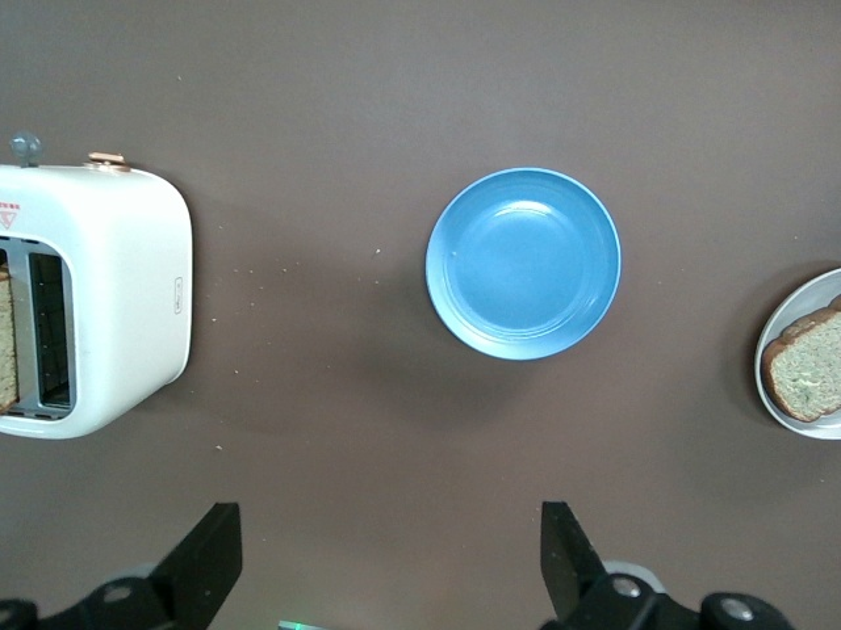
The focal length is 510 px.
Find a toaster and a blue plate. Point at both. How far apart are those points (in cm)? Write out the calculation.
Toaster: at (111, 301), depth ~ 40.6 cm
Blue plate: at (522, 264), depth ~ 53.9 cm
Gap in the image plane ~ 35.8 cm
Depth gap = 53.9 - 40.6 = 13.3 cm
Total distance = sqrt(gap in the image plane**2 + depth gap**2) = sqrt(35.8**2 + 13.3**2) = 38.2 cm
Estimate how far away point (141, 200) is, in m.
0.448
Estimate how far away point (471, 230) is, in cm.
53.0
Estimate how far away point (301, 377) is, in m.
0.582
